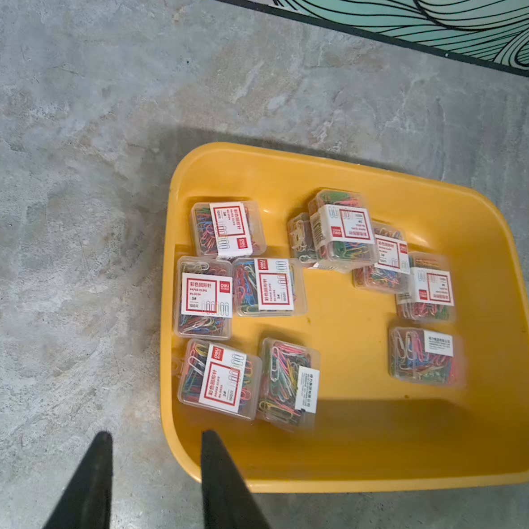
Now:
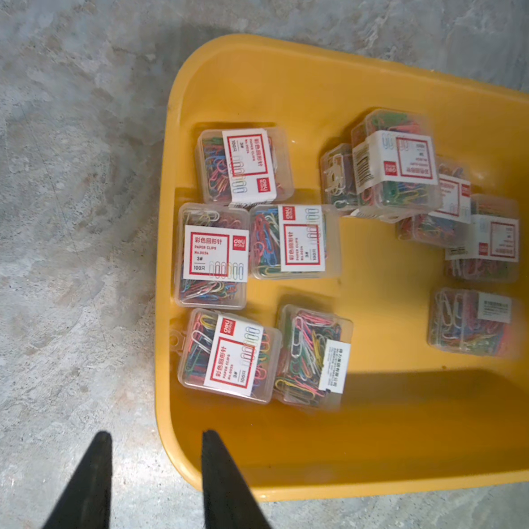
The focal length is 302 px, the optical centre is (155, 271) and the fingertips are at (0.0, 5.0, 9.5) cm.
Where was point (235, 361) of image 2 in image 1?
[224, 382]
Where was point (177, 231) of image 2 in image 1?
[176, 277]
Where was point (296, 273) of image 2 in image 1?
[271, 312]
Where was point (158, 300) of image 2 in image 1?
[162, 331]
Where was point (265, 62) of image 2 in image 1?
[238, 159]
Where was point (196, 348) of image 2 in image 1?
[192, 371]
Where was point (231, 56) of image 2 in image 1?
[216, 155]
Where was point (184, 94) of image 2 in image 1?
[182, 178]
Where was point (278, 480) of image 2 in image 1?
[261, 478]
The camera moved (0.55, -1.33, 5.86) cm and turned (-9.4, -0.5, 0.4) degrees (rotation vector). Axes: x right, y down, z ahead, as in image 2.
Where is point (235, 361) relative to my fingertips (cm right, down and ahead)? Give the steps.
Same point in image 1: (224, 382)
Lens distortion: small
Without the rotation = (224, 382) rotated by (9.4, 0.5, -0.4) degrees = (224, 328)
Disparity in y = 328 - 361 = -33 px
Pixels from centre = 328 - 271 = 57 px
Depth = (focal length · move down - pixels from centre · move ahead) / disparity = (302 · (-1.33) - 57 · 5.86) / (-33) = (-401.66 - 334.02) / (-33) = -735.68 / (-33) = 22.3 cm
Right of the camera ≈ 5.9 cm
Down from the camera ≈ 6.2 cm
From the fingertips = (right, down, depth) - fingertips = (5.9, 6.2, 22.3) - (0.0, 5.0, 9.5) = (5.9, 1.2, 12.8) cm
Between the fingers? no
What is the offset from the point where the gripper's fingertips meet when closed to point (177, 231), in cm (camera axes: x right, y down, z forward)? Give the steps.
Same point in image 1: (176, 277)
Lens distortion: small
Without the rotation = (176, 277) rotated by (9.4, 0.5, -0.4) degrees = (179, 227)
Disparity in y = 227 - 231 = -4 px, too small to triangulate
Depth by eye ≈ 22.0 cm
Right of the camera ≈ 1.6 cm
Down from the camera ≈ -2.7 cm
From the fingertips = (right, down, depth) - fingertips = (1.6, -2.7, 22.0) - (0.0, 5.0, 9.5) = (1.6, -7.7, 12.5) cm
Between the fingers? no
